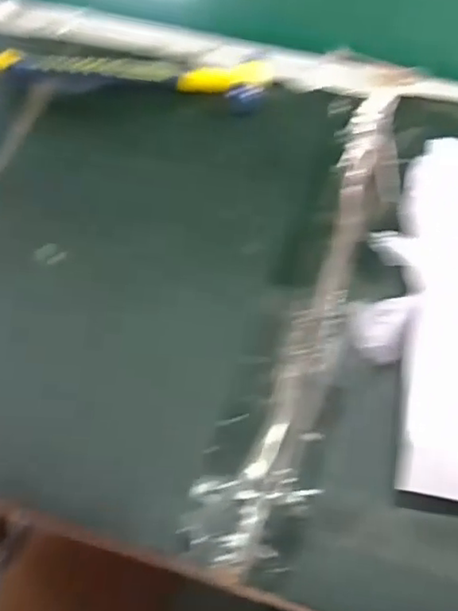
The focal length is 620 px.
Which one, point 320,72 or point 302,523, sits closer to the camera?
point 302,523

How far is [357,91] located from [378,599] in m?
0.409

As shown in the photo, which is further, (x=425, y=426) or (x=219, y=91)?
(x=219, y=91)

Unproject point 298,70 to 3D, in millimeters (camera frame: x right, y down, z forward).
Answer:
(64, -212, 549)

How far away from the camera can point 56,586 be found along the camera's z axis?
637 millimetres

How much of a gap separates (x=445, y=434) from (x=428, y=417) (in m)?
0.014

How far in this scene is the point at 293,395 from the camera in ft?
1.397

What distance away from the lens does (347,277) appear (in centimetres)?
45.5

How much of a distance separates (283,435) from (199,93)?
12.34 inches

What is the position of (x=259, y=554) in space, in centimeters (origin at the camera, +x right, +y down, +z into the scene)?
(2.0, 14.9, 37.8)

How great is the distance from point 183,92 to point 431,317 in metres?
0.307

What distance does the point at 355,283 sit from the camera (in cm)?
45.1

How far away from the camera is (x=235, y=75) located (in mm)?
539

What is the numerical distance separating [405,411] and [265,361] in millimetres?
116

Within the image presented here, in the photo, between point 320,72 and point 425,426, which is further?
point 320,72

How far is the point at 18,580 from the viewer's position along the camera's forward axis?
56.4 centimetres

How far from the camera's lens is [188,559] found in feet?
1.267

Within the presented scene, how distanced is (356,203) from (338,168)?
0.116ft

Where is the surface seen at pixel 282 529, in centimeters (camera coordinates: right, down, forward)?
(3.4, 13.6, 38.3)

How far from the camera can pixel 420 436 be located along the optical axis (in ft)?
1.175

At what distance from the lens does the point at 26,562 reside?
22.47 inches
